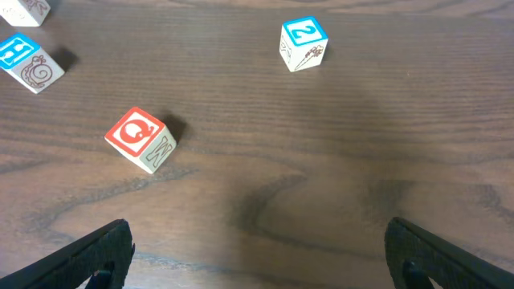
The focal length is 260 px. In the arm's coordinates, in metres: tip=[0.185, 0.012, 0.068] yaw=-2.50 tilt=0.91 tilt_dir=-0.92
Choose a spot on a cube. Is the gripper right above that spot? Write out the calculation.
Cube: pixel (27, 63)
Where the gripper would land: (255, 256)
Error right in the picture ≈ -0.181 m
Error up in the picture ≈ 0.137 m
Picture right, in the arm's axes = (cos(yaw), sin(yaw)) = (cos(-2.50), sin(-2.50)) = (-0.801, -0.598)
Picture up, in the arm's axes = (-sin(yaw), cos(yaw)) = (0.598, -0.801)
Move = error right * picture right + error up * picture up = -0.181 * (-0.801, -0.598) + 0.137 * (0.598, -0.801) = (0.227, -0.001) m
New position = tip + move = (0.185, 0.012) + (0.227, -0.001) = (0.412, 0.011) m
Length of the move = sqrt(0.227^2 + (-0.001)^2) = 0.227 m
Lined up (within 0.02 m)? 0.227 >= 0.02, so no
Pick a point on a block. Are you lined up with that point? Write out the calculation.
Block: pixel (303, 38)
Where the gripper would land: (255, 256)
Error right in the picture ≈ 0.038 m
Error up in the picture ≈ 0.158 m
Picture right, in the arm's axes = (cos(yaw), sin(yaw)) = (cos(-2.50), sin(-2.50)) = (-0.801, -0.598)
Picture up, in the arm's axes = (-sin(yaw), cos(yaw)) = (0.598, -0.801)
Move = error right * picture right + error up * picture up = 0.038 * (-0.801, -0.598) + 0.158 * (0.598, -0.801) = (0.064, -0.149) m
New position = tip + move = (0.185, 0.012) + (0.064, -0.149) = (0.249, -0.137) m
Length of the move = sqrt(0.064^2 + (-0.149)^2) = 0.162 m
Lined up (within 0.02 m)? 0.162 >= 0.02, so no
